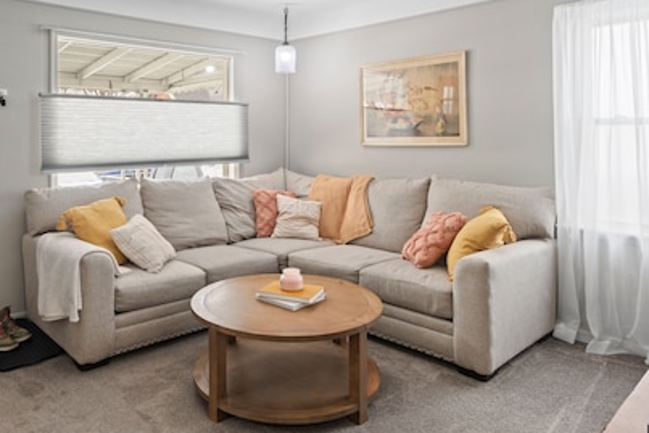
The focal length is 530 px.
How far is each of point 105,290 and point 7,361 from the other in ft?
2.41

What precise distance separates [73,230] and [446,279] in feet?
7.63

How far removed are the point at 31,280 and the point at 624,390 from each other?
3468 mm

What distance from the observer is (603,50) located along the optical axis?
343cm

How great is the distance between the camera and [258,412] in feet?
7.67

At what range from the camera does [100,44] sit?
12.4 feet

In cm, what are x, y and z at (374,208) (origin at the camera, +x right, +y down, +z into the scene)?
(37, -7, 418)

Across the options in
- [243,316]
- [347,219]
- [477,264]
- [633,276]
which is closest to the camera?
[243,316]

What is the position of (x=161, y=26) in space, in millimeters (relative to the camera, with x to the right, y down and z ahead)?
(-1326, -1551, 4112)

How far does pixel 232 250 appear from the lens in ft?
12.7

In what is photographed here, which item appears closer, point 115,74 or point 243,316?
point 243,316

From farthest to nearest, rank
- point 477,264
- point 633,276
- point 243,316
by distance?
point 633,276 > point 477,264 > point 243,316

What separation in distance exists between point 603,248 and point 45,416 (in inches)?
130

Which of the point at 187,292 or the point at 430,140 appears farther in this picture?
the point at 430,140

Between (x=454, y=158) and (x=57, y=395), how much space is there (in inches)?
124

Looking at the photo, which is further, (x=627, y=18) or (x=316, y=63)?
(x=316, y=63)

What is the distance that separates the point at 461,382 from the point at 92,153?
9.59 ft

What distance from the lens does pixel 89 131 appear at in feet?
12.3

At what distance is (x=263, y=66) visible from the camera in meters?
5.06

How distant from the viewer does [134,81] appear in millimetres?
4390

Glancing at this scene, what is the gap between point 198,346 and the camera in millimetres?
3209

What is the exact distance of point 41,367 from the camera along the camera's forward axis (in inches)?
111

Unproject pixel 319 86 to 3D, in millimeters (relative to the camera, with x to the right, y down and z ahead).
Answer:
(-58, -1239, 5001)
